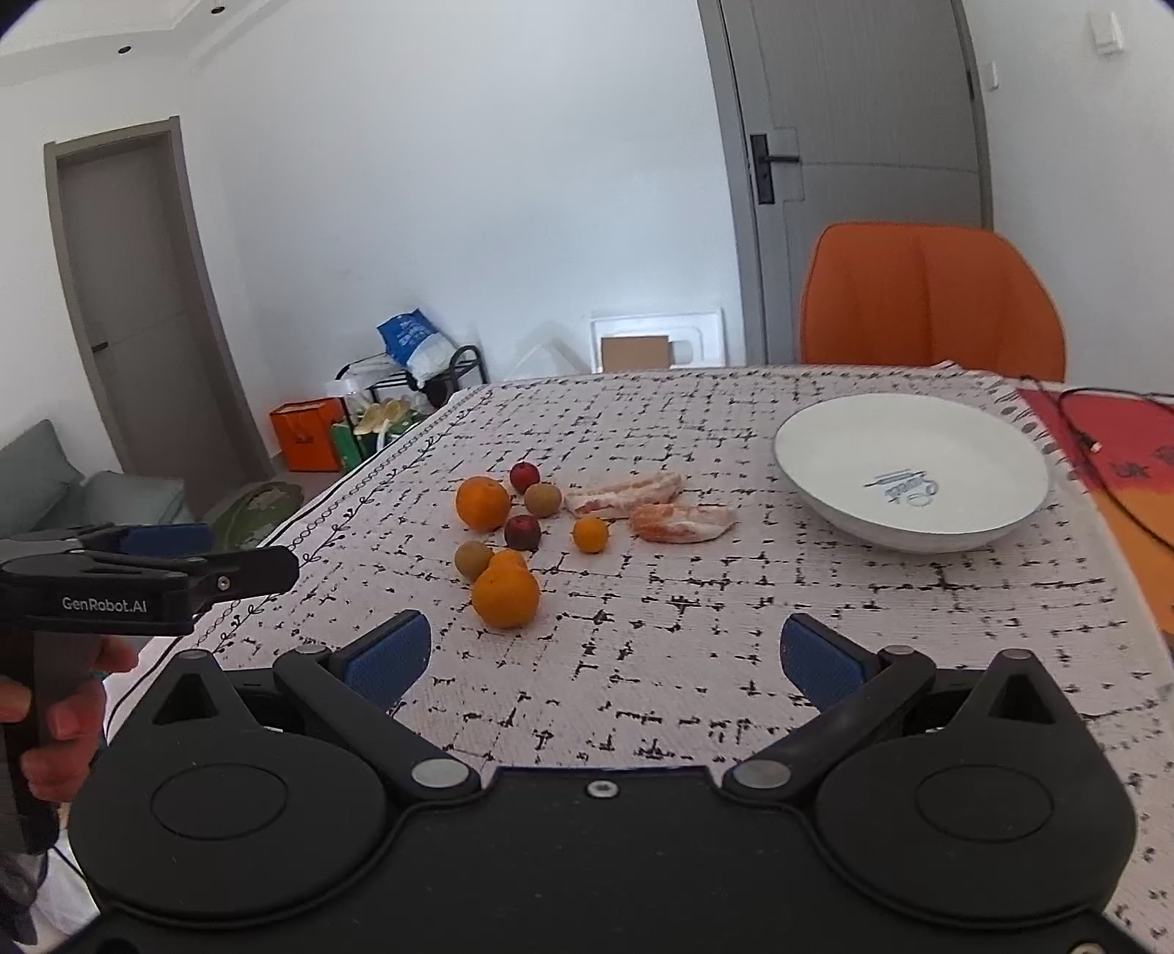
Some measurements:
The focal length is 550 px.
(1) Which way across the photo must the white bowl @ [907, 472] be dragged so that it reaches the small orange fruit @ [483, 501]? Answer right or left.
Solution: left
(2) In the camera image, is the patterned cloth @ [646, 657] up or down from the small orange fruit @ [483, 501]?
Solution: down
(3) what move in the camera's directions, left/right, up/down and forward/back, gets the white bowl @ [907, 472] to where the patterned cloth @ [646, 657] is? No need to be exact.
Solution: 21 cm left, 10 cm down, 10 cm back
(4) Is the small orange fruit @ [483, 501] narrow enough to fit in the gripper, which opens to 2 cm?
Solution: no
